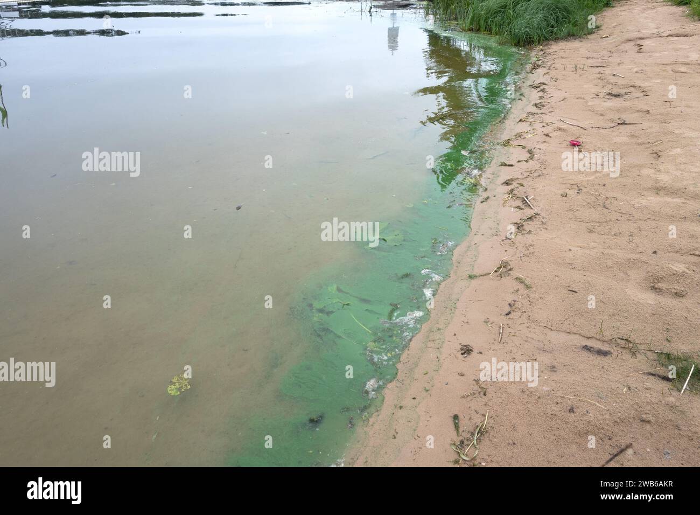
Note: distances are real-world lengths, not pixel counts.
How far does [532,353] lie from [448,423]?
603 millimetres

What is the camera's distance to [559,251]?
3.01m

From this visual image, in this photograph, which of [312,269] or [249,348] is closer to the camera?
[249,348]

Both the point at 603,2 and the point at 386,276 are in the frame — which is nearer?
the point at 386,276

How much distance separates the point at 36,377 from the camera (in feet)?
8.13

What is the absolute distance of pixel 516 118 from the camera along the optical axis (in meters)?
5.57

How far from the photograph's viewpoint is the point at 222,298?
299 cm

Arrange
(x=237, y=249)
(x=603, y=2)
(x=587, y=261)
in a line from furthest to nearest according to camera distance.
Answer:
1. (x=603, y=2)
2. (x=237, y=249)
3. (x=587, y=261)

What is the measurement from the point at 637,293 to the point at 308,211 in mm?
2449

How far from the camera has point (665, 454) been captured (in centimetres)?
172

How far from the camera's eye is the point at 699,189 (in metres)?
3.27

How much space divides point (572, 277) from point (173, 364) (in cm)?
238

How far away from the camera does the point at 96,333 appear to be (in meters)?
2.72

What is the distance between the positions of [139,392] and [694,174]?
13.4 feet

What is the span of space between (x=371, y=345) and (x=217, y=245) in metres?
1.54

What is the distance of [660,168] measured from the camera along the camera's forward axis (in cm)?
365

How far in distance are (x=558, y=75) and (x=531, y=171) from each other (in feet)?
11.3

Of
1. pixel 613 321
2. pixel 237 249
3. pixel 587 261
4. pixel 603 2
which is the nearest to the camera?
pixel 613 321

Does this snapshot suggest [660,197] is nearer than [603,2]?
Yes

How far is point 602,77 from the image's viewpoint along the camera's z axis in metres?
6.07

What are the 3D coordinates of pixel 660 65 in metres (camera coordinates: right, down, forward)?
(4.07, -2.51, 5.96)

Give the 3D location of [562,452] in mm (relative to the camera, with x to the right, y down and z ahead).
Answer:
(849, 781, 1818)

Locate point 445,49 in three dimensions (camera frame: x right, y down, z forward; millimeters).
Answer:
(1915, -4158, 9109)
